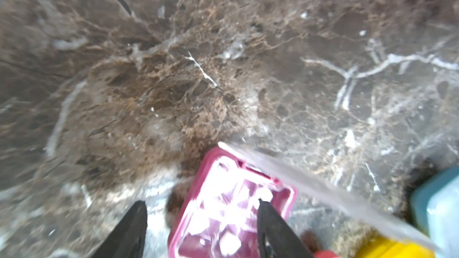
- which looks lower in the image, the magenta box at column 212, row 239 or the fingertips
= the magenta box at column 212, row 239
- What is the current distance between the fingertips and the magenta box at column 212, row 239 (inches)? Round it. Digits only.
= 2
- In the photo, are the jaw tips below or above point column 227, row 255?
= above
